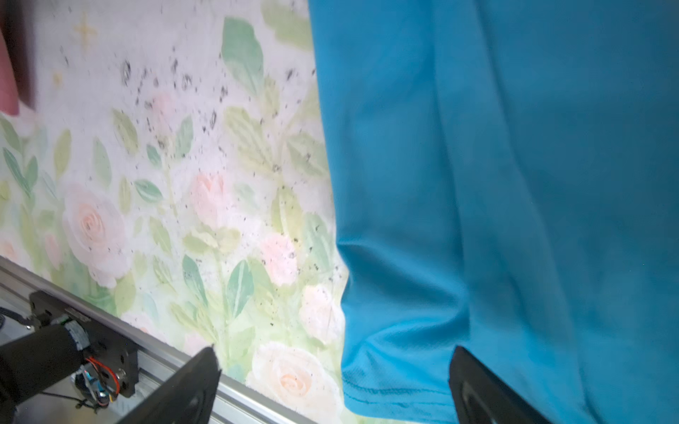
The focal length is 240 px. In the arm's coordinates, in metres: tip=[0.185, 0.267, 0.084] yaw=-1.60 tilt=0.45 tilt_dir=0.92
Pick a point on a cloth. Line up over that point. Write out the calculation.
Cloth: pixel (500, 112)
Spot straight below the gripper: (365, 288)
Offset right in the picture ≈ 0.063 m
Offset up in the picture ≈ 0.095 m
Picture right, in the arm's axes = (cos(yaw), sin(yaw)) = (cos(-1.60), sin(-1.60)) = (-0.029, -1.000)
Picture up, in the arm's axes = (-sin(yaw), cos(yaw)) = (1.000, -0.029)
Move = offset right * picture right + offset up * picture up = 0.063 * (-0.029, -1.000) + 0.095 * (1.000, -0.029) = (0.093, -0.066) m
Target = tip + move = (0.185, 0.267) + (0.093, -0.066) = (0.278, 0.201) m
Length of the move = sqrt(0.093^2 + (-0.066)^2) = 0.114 m
Lined up already (within 0.02 m)? 0.114 >= 0.02, so no
